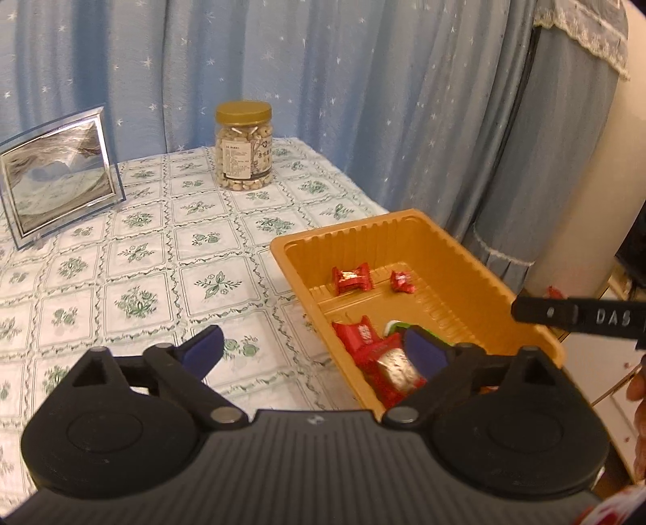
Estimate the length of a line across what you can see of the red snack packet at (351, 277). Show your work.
Real size ≈ 4.5 cm
Endpoints: (333, 281), (370, 275)
Size in pixels = √((370 - 333)² + (281 - 275)²) = 37 px
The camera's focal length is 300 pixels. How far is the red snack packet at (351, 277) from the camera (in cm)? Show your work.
Depth = focal length × real size / size in pixels = 300 × 4.5 / 37 = 36.5 cm
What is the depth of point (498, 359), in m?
0.08
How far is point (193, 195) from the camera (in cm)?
47.4
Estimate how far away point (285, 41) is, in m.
0.57
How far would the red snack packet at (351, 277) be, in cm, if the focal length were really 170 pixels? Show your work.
Depth = focal length × real size / size in pixels = 170 × 4.5 / 37 = 20.7 cm
